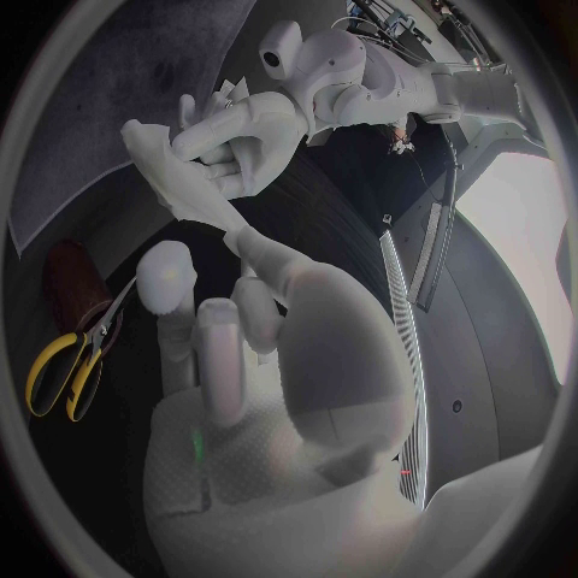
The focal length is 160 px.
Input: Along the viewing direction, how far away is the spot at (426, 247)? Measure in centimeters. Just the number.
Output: 50.7
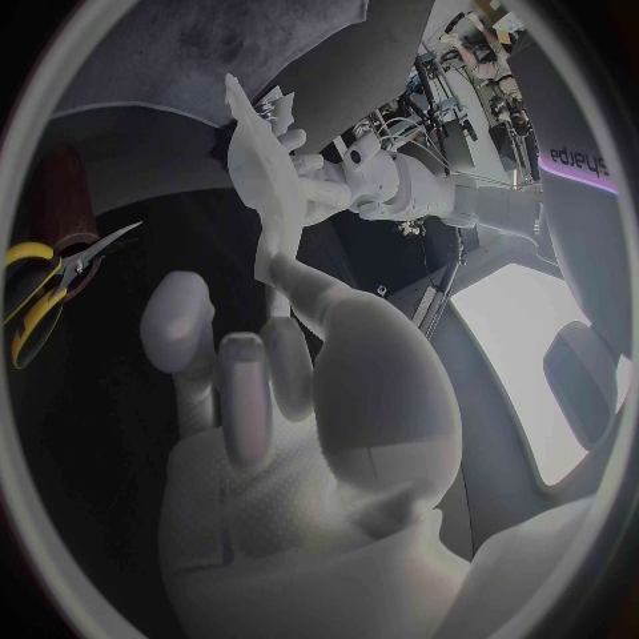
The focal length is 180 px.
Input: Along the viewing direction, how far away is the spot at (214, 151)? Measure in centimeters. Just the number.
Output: 25.1
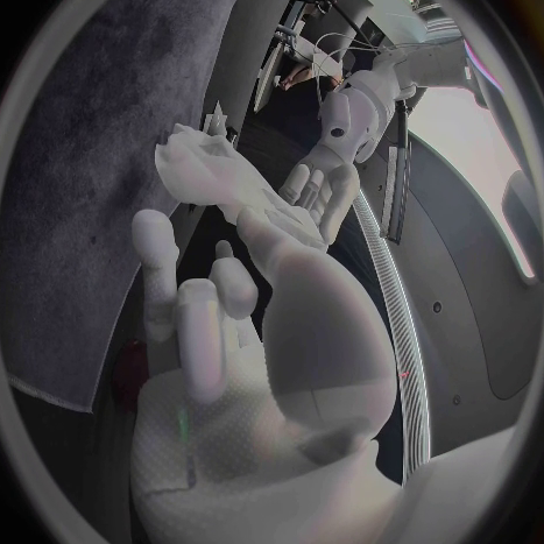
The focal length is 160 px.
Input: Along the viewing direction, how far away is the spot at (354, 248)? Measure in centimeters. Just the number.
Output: 154.8
